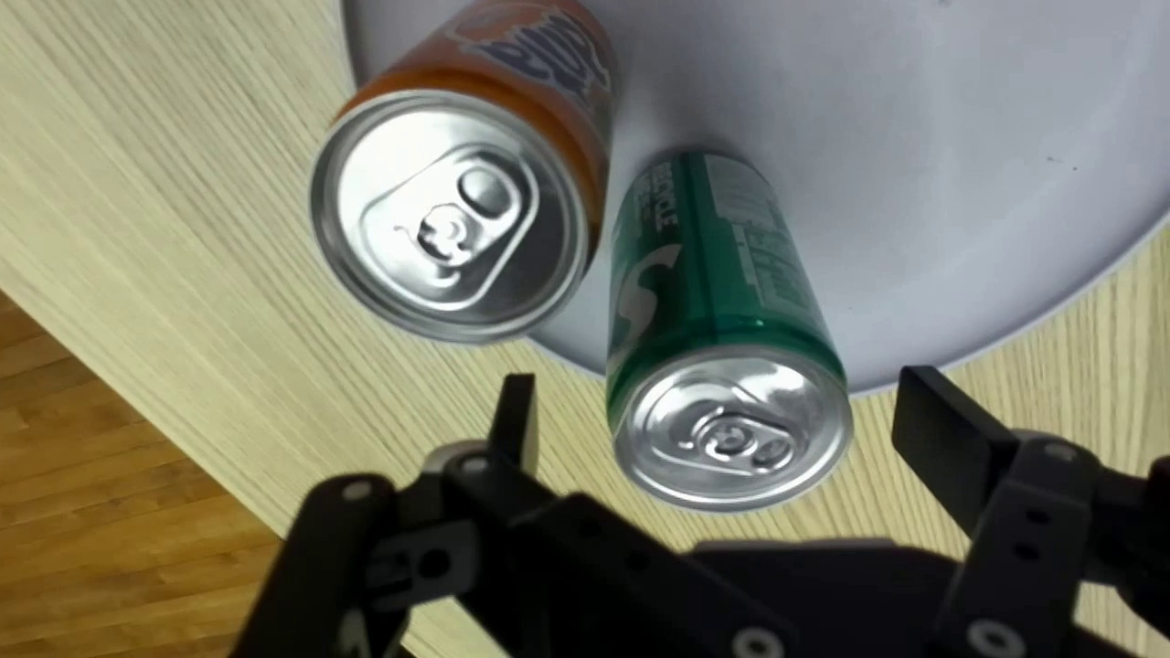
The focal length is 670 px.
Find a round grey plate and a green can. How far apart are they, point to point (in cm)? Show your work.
Round grey plate: pixel (933, 173), depth ≈ 22.0 cm
Green can: pixel (717, 265), depth ≈ 15.9 cm
Gap in the image plane ≈ 9.0 cm
Depth gap = 22.0 - 15.9 = 6.1 cm
Distance = sqrt(gap in the image plane^2 + depth gap^2) = sqrt(9.0^2 + 6.1^2) = 10.9 cm
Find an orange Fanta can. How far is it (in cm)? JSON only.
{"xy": [549, 65], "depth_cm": 13.7}
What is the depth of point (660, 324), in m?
0.15
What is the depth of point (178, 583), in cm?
164.8
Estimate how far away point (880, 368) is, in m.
0.26
